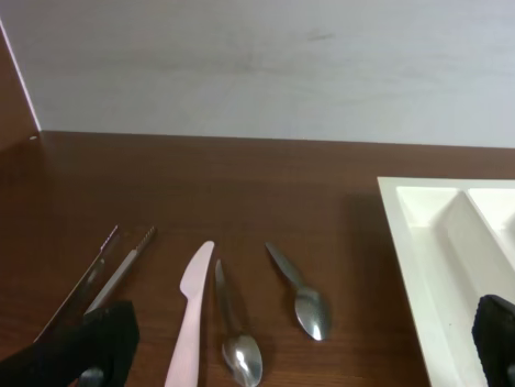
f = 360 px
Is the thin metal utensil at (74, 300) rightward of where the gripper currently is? No
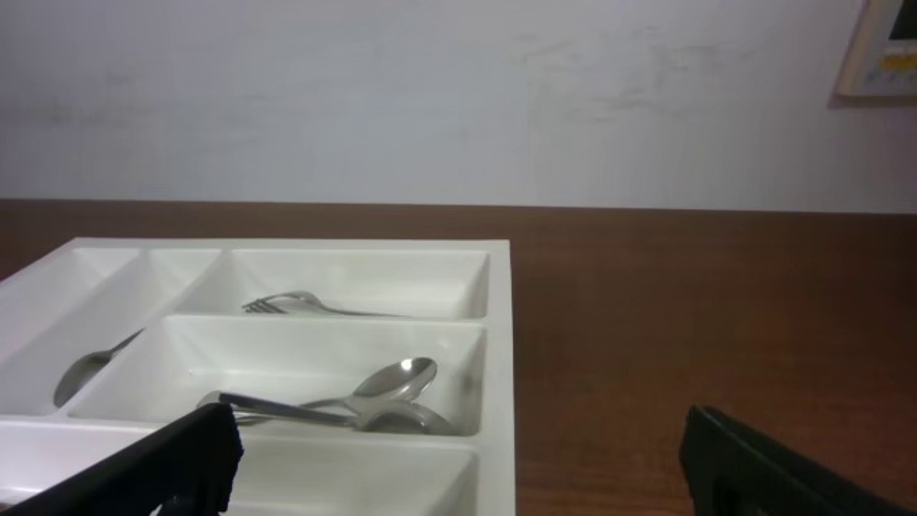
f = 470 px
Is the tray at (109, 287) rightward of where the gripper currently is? No
